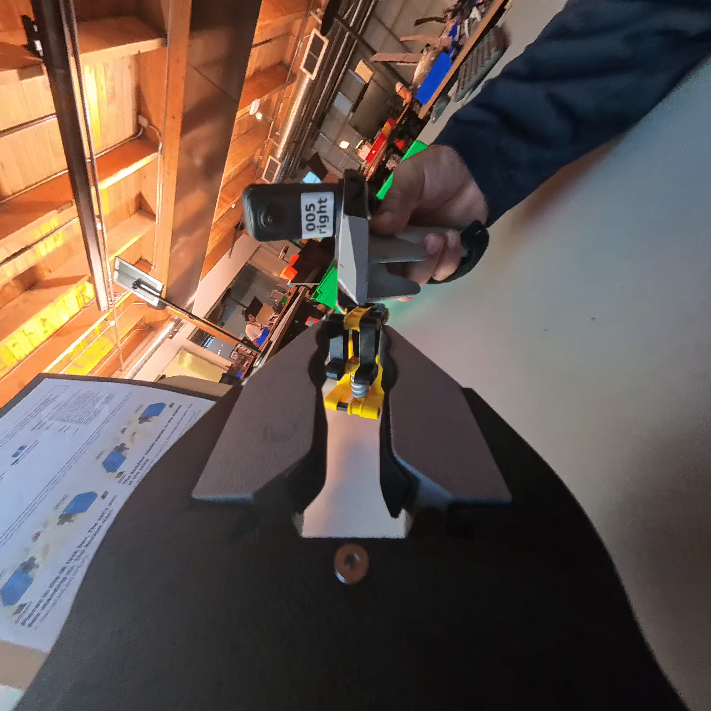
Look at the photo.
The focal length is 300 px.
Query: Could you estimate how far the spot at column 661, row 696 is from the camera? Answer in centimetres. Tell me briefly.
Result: Maybe 4.0 cm.
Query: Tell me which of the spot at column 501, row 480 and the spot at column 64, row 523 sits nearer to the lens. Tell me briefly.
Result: The spot at column 501, row 480 is the nearer one.
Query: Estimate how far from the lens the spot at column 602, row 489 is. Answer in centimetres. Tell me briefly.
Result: That's 12.9 cm.
